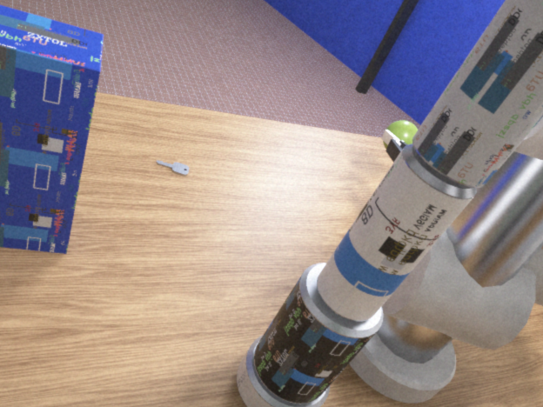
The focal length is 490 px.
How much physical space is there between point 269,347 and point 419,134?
0.22 metres

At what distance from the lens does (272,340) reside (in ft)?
1.33

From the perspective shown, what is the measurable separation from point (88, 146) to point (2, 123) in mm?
246

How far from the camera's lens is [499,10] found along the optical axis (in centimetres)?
25.8

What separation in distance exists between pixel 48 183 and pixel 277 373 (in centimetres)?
25.7

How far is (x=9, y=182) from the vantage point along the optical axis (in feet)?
1.40

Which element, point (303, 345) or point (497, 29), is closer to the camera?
point (497, 29)

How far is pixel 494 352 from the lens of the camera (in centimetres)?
63.4

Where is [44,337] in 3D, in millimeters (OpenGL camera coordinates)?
(-194, -115, -421)

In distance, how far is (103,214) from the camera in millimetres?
555

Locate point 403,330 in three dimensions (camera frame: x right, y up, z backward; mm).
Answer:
(136, -131, -499)

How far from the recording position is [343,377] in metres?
0.51

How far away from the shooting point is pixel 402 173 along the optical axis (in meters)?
0.30

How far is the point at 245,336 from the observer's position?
19.74 inches

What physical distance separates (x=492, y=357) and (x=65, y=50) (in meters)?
0.60
